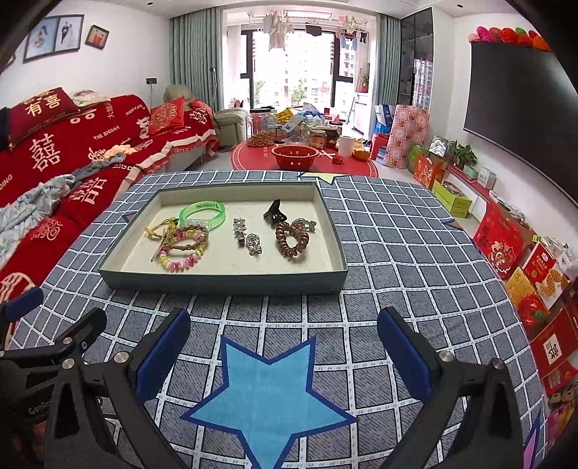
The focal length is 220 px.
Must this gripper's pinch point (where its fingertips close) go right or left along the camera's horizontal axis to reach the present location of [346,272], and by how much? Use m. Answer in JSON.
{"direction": "right", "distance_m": 0.060}

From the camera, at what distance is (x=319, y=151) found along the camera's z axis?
104.8 centimetres

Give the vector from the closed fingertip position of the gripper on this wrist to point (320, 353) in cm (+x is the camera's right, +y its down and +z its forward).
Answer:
(3.2, 5.7, 4.9)

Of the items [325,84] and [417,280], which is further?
[325,84]

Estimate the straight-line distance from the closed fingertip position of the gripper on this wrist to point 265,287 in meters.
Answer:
0.089

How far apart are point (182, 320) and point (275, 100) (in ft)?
15.912

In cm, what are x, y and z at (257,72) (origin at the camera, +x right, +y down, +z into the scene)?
(-51.5, -353.0, 345.7)

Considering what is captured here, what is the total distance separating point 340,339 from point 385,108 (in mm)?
3225

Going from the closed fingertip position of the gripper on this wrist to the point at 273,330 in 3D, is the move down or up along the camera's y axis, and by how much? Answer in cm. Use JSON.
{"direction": "down", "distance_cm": 4.1}

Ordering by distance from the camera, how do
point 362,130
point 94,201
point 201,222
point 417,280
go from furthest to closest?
point 362,130
point 94,201
point 201,222
point 417,280

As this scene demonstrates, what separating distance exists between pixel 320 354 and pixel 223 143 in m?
2.577

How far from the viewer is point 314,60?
3.218m

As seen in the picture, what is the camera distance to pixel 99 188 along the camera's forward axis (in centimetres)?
76.5

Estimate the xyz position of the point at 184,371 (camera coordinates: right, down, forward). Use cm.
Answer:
(-8.6, 10.9, 15.8)

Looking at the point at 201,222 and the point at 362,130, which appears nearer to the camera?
the point at 201,222

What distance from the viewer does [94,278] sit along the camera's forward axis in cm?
23.1

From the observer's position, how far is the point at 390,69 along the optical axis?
2.159 m

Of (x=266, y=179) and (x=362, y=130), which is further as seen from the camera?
(x=362, y=130)

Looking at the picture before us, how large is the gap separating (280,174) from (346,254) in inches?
11.25

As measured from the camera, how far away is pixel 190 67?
7.394 ft

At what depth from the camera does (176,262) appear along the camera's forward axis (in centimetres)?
24.7

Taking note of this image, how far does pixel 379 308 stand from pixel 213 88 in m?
3.508

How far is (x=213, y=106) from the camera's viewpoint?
8.933 ft

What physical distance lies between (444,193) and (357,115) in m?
2.964

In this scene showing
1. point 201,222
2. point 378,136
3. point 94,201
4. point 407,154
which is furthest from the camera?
point 378,136

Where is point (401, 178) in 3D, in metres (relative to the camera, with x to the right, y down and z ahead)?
(1.234, -0.709, 1.995)

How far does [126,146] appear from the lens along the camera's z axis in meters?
1.129
